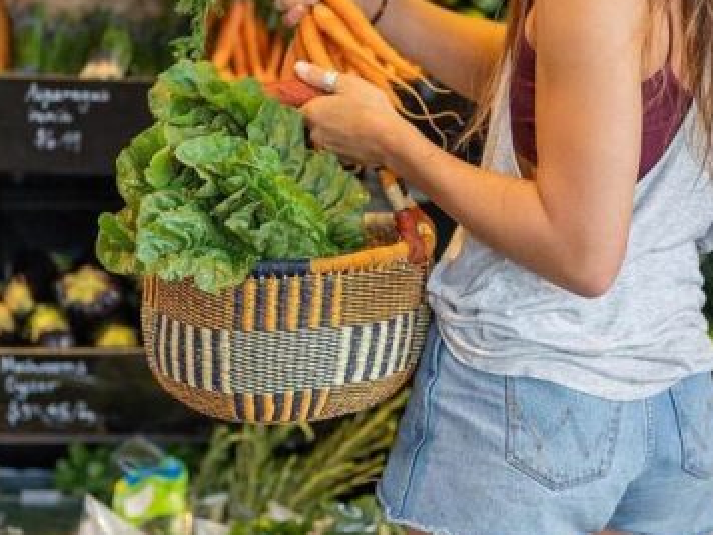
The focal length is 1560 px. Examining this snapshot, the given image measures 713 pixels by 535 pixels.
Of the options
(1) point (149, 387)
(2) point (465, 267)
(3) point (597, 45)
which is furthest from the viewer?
(1) point (149, 387)

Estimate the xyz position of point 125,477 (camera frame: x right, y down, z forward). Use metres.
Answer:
(-0.44, 0.40, 2.98)

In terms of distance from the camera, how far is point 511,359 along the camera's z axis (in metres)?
1.78

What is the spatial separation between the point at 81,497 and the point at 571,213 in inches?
65.8

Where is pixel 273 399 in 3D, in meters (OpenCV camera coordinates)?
(-0.10, 0.16, 1.87)

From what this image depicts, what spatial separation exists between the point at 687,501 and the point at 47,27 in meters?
1.63

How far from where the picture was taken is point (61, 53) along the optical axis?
2.96 metres

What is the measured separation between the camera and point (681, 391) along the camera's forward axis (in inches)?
74.4

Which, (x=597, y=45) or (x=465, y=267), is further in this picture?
(x=465, y=267)

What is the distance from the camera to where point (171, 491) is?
290 centimetres

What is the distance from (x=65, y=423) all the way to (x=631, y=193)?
1479 millimetres

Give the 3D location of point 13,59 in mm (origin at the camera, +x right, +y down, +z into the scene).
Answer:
(-664, -402, 2986)

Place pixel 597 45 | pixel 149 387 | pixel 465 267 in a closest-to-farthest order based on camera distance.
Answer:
pixel 597 45
pixel 465 267
pixel 149 387

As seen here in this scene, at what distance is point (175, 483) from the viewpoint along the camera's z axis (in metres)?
2.90

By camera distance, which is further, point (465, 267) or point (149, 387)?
point (149, 387)

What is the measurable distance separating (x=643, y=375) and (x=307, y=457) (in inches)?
53.4

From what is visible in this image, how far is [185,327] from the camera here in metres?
1.85

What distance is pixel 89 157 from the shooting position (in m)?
2.71

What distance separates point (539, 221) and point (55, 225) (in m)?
1.84

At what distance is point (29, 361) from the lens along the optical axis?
280 centimetres

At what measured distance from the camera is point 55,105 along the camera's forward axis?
269 cm

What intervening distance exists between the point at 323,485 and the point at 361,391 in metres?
1.11
